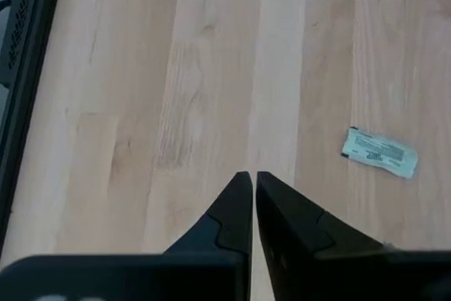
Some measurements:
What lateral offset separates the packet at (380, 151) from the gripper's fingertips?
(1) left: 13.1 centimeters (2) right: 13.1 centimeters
(2)
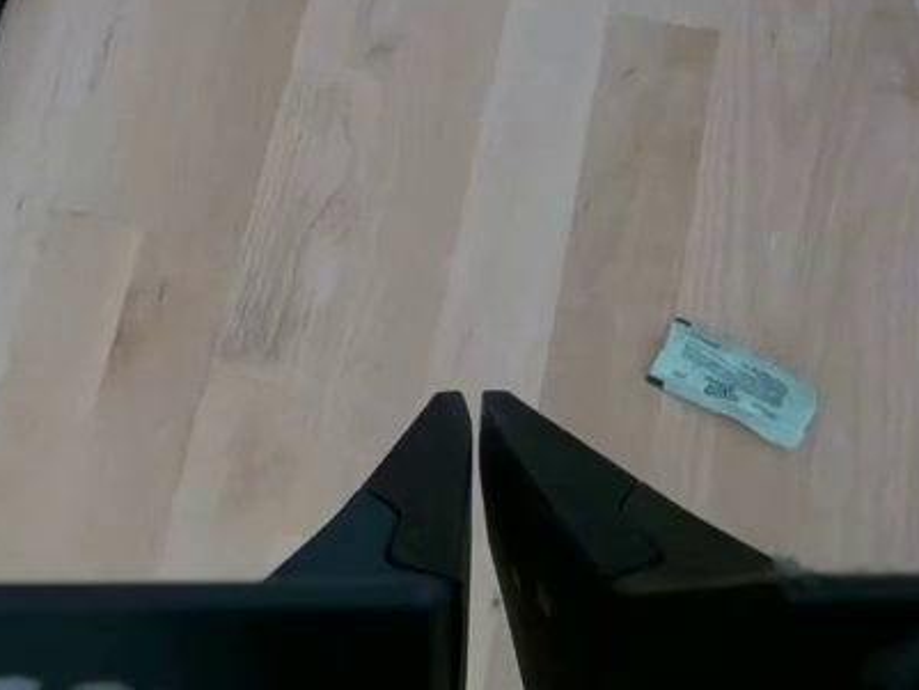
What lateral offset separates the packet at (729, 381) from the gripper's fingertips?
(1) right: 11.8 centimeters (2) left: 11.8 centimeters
(1)
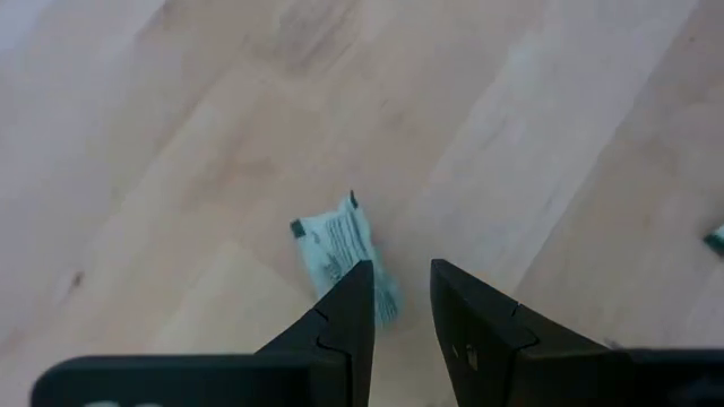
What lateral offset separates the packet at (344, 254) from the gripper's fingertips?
Left: 1.7 centimeters.
